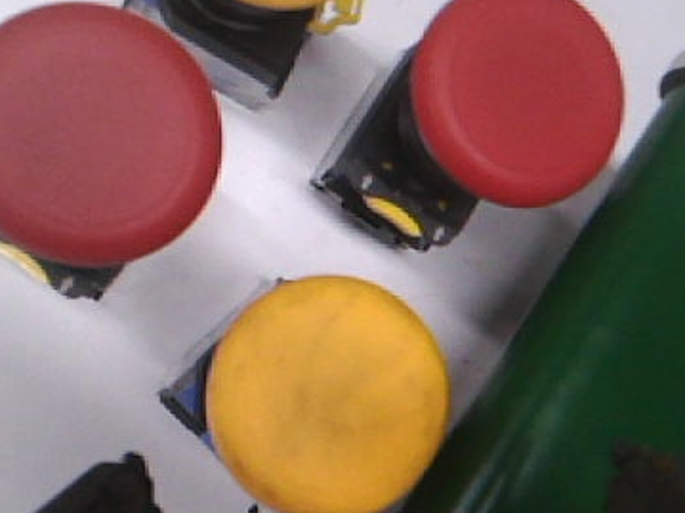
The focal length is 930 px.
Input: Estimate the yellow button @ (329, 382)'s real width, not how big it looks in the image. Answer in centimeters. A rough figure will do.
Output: Around 4 centimeters, I'd say.
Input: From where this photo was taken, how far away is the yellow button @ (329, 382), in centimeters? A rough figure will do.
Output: Close to 14 centimeters.
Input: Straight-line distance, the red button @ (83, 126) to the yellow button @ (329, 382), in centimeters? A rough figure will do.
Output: approx 5 centimeters
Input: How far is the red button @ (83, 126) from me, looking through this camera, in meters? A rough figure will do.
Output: The depth is 0.13 meters.
